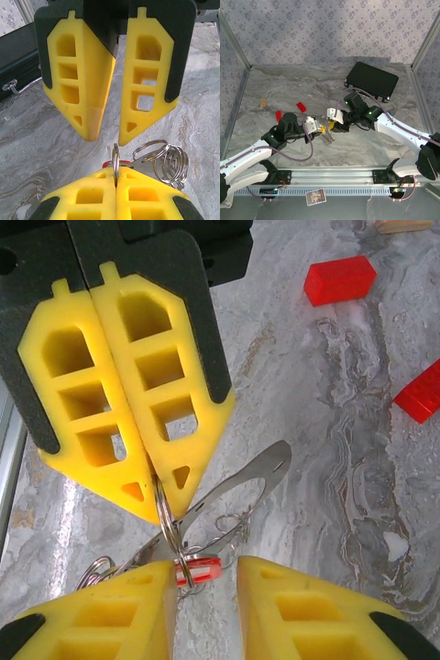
The remaining forward travel before the fingers are even with the flat silvery blade at 257,475 is 175 mm.
Centering the tool tip on the flat silvery blade at 257,475 calls for a sideways translation of 42 mm right.
